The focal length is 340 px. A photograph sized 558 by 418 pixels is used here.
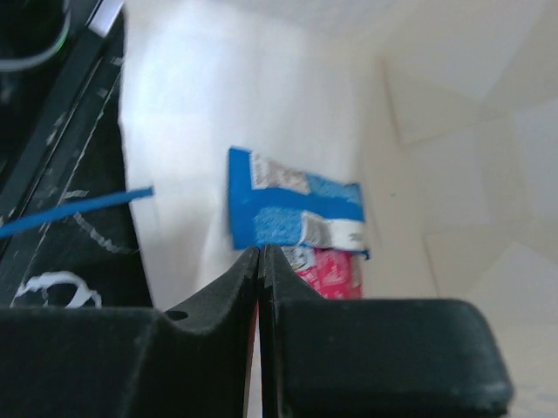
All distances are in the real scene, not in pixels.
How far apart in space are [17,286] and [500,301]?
0.363 metres

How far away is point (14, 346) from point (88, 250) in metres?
0.155

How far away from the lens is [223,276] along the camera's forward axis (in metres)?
0.103

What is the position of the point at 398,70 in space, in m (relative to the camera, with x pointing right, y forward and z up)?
(0.117, 0.336, 0.140)

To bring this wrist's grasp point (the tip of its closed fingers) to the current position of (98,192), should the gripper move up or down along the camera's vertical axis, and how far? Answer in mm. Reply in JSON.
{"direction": "up", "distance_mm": 27}

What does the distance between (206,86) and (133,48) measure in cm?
4.6

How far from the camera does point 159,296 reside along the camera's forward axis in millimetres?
179

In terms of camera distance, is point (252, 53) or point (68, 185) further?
point (252, 53)

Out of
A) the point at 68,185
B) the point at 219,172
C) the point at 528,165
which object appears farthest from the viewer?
the point at 528,165

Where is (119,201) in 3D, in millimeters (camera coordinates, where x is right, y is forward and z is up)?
(-83, 176, 6)

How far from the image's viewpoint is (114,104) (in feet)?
0.606

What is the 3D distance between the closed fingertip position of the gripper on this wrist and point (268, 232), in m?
0.055

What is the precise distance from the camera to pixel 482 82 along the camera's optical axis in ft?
0.945

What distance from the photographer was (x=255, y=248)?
13.6cm

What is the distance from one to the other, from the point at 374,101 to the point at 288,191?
16.8 centimetres

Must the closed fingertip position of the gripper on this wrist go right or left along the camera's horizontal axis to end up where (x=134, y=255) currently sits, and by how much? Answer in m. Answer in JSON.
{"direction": "left", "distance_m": 0.069}

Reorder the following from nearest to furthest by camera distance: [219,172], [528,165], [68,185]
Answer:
[68,185]
[219,172]
[528,165]

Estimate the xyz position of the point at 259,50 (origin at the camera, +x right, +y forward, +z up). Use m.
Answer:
(-0.015, 0.247, 0.117)

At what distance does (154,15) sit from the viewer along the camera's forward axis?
197mm

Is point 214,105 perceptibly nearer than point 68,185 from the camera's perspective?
No

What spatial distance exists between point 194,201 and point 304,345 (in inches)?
6.96

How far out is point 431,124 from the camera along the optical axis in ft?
1.071

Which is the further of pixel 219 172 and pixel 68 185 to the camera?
pixel 219 172

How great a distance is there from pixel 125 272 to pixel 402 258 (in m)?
0.240

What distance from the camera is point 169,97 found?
201 mm

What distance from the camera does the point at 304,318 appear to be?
3.3 centimetres

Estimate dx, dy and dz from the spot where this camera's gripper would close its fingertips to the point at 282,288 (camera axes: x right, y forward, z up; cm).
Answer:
(0.9, -5.8, -0.4)
